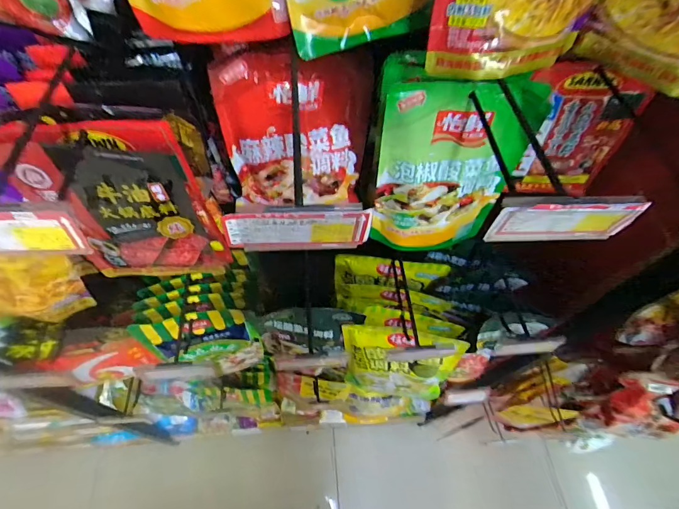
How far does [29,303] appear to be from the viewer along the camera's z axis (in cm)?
45.0

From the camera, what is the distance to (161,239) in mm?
428

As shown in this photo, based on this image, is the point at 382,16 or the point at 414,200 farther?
the point at 414,200

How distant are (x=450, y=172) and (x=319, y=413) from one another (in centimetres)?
103.3

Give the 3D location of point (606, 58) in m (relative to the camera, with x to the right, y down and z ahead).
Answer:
(0.261, -0.192, 0.369)

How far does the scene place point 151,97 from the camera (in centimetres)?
39.5

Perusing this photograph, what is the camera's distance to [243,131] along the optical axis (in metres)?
0.45

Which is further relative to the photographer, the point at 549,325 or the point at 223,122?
the point at 549,325

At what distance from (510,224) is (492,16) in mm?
176

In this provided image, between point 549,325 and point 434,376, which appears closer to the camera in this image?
point 549,325

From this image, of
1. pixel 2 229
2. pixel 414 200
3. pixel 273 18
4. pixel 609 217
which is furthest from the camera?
pixel 414 200

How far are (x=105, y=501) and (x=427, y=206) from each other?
1.47 meters

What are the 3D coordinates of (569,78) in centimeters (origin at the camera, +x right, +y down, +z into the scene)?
(27.4, -21.0, 45.1)

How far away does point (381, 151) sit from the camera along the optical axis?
45.5 cm

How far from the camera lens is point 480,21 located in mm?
312

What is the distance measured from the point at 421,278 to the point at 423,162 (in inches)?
11.30

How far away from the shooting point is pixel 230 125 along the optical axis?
0.44 metres

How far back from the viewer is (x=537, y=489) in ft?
4.53

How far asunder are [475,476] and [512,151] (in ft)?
4.18

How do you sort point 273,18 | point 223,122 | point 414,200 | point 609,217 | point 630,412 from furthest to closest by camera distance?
1. point 630,412
2. point 414,200
3. point 223,122
4. point 273,18
5. point 609,217

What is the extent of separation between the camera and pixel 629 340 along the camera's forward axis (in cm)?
53.5

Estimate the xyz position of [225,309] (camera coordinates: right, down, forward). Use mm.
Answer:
(-185, 89, 613)

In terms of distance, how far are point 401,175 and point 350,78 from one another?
0.424ft
